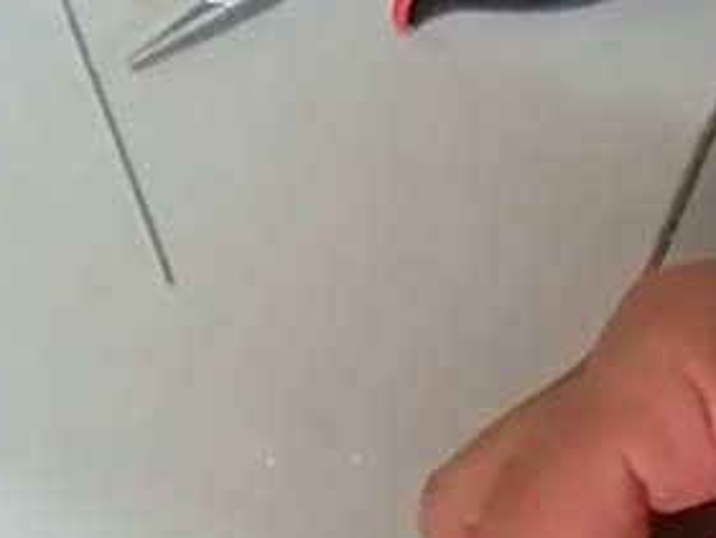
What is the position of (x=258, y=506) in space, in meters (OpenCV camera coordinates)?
(-0.019, 0.047, 0.323)

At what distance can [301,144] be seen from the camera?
35.4cm

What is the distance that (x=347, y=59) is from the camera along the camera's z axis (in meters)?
0.359

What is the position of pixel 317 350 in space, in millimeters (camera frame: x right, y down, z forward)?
(-8, 17, 336)

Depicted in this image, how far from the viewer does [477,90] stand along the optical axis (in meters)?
0.353

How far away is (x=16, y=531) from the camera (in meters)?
0.331

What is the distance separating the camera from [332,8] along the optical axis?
14.27 inches

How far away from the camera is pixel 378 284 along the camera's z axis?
34.2cm

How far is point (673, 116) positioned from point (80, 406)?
13.9cm

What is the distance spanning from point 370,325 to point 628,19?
8.8 centimetres

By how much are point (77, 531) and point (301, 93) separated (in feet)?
0.342

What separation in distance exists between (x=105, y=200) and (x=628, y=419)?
16.5cm

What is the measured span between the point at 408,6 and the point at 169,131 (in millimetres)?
59

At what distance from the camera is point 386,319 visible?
33.9 centimetres

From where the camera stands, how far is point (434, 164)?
0.349 m

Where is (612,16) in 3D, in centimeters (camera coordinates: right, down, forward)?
(5.6, -5.6, 35.2)

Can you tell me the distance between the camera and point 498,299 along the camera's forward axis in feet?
1.105
